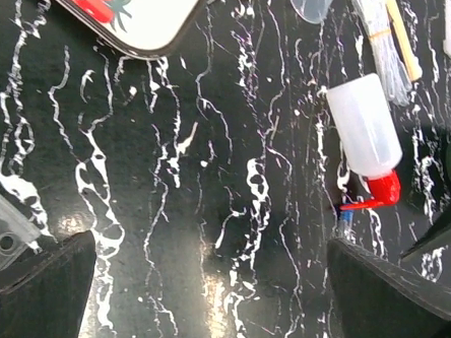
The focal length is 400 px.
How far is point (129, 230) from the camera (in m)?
0.327
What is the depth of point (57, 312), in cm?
11.2
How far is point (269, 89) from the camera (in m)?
0.420
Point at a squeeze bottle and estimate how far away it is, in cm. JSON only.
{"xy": [357, 102], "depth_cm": 42.5}
